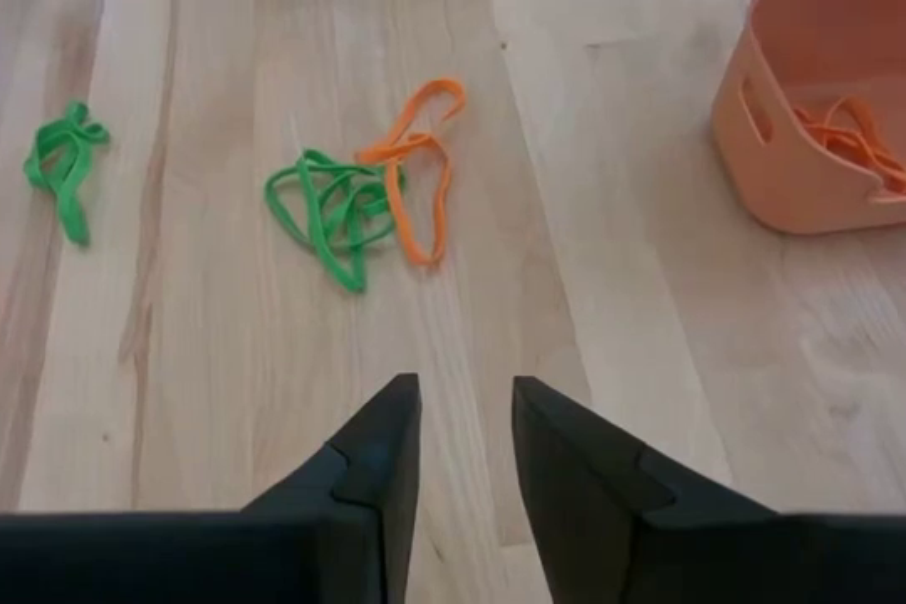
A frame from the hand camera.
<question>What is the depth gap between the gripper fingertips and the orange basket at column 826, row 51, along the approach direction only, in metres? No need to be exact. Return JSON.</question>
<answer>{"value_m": 0.19}</answer>
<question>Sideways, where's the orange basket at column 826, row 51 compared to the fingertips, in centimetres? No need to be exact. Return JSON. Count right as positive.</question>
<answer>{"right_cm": 19}</answer>
